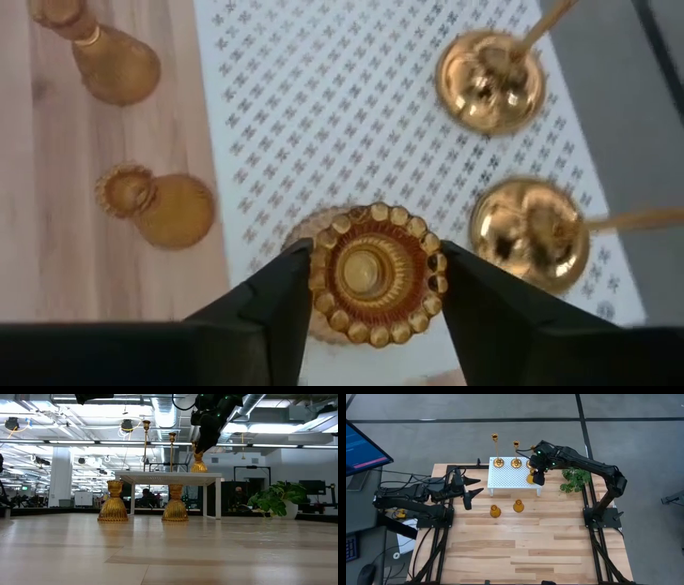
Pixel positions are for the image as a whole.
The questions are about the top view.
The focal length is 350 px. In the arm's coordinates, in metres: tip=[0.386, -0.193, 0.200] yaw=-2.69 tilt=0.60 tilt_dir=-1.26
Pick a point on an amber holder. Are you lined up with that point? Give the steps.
Amber holder: at (374, 272)
Spot straight below the gripper: (375, 254)
Gap right in the image ≈ -0.002 m
Gap up in the image ≈ -0.006 m
Image right, in the arm's axes = (cos(yaw), sin(yaw)) = (cos(-2.69), sin(-2.69)) = (-0.900, -0.436)
Image up, in the arm's axes = (-sin(yaw), cos(yaw)) = (0.436, -0.900)
Move = gap right * image right + gap up * image up = -0.002 * (-0.900, -0.436) + (-0.006) * (0.436, -0.900) = (-0.001, 0.006) m
Target = tip + move = (0.386, -0.193) + (-0.001, 0.006) = (0.385, -0.187) m
Distance to move = sqrt((-0.001)^2 + 0.006^2) = 0.006 m
Lined up (within 0.02 m)? 0.006 < 0.02, so yes
